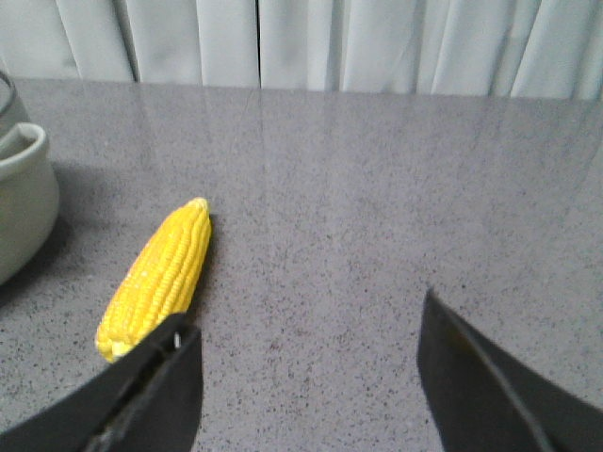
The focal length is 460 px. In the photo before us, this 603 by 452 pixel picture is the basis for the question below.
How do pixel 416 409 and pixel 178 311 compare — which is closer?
pixel 416 409

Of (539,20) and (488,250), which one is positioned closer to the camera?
(488,250)

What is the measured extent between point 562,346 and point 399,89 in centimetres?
47.7

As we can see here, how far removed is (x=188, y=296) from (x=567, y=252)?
34.2cm

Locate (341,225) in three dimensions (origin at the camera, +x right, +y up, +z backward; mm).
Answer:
(42, -10, -457)

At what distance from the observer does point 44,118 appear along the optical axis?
2.067 ft

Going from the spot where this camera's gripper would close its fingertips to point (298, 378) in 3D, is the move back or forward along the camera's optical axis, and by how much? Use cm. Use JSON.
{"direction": "forward", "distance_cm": 20.6}

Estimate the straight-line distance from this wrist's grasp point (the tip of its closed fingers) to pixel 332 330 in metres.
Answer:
0.247

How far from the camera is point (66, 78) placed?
741mm

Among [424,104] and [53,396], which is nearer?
[53,396]

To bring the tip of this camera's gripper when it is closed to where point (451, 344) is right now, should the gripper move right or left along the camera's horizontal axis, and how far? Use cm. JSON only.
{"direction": "right", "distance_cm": 2.8}

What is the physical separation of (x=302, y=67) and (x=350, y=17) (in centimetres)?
9.9

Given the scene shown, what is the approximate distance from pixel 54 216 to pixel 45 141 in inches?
3.73

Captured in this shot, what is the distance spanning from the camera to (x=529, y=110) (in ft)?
2.236

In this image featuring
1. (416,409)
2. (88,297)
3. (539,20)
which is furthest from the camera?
(539,20)

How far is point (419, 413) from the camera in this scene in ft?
0.997

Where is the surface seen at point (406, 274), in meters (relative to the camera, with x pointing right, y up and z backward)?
(0.094, -0.052, -0.405)

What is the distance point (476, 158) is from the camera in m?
0.567

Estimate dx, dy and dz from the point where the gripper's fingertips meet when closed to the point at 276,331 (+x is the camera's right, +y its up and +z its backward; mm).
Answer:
(-20, -57, -237)

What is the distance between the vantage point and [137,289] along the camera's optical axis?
32.2 centimetres

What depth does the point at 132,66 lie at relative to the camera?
0.739 m

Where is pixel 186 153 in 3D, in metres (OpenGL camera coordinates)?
(-0.137, 0.076, -0.564)

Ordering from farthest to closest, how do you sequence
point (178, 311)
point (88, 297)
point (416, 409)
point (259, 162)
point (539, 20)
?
1. point (539, 20)
2. point (259, 162)
3. point (88, 297)
4. point (178, 311)
5. point (416, 409)

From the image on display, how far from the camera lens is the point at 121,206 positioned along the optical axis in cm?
47.5

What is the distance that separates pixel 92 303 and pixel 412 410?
0.834ft

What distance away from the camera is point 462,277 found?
403mm

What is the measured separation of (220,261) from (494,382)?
1.157 ft
